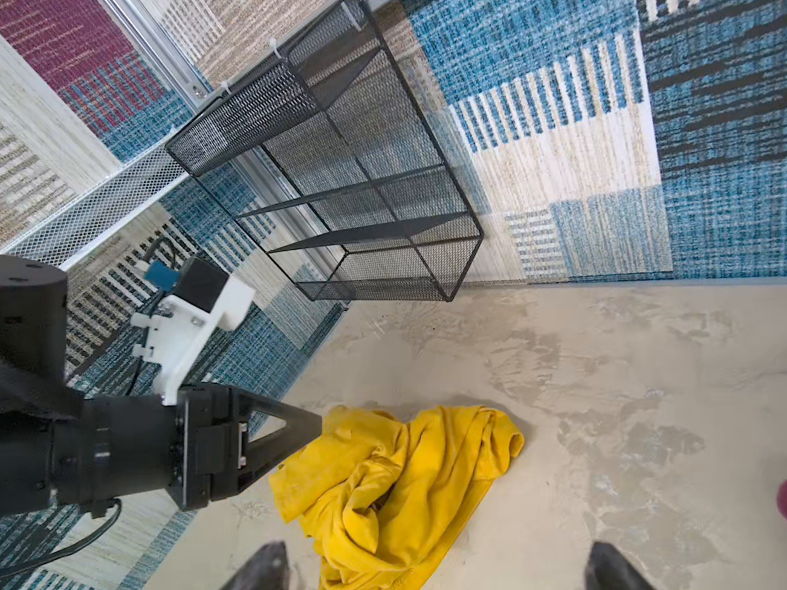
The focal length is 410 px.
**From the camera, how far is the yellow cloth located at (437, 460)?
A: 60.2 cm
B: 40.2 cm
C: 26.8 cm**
B

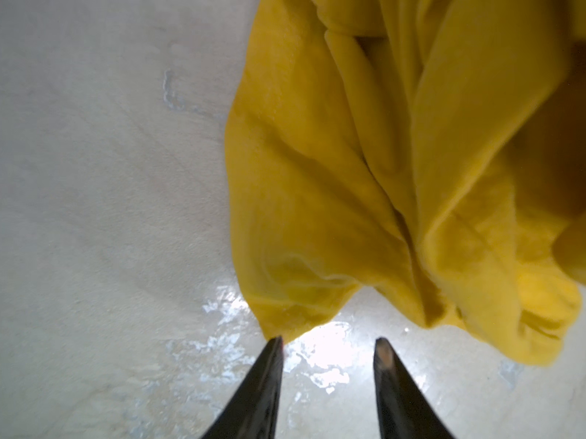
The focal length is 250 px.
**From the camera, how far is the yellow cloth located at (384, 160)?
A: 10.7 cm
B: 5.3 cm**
A

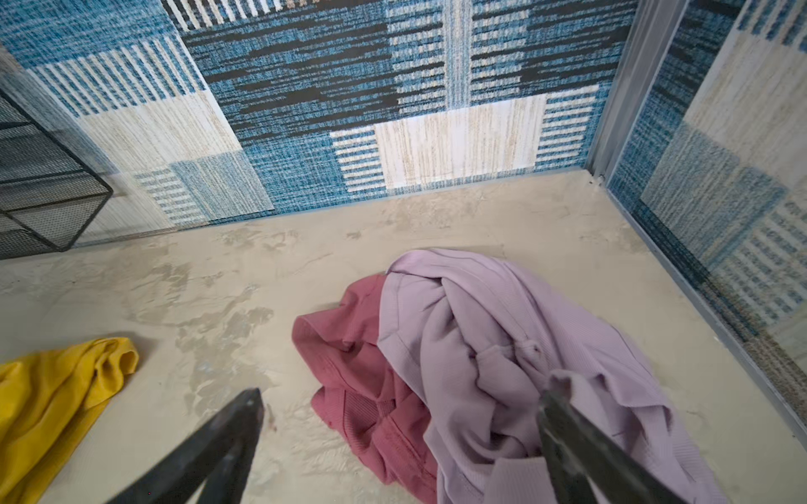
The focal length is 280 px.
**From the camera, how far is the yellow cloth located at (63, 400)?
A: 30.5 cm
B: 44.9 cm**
A

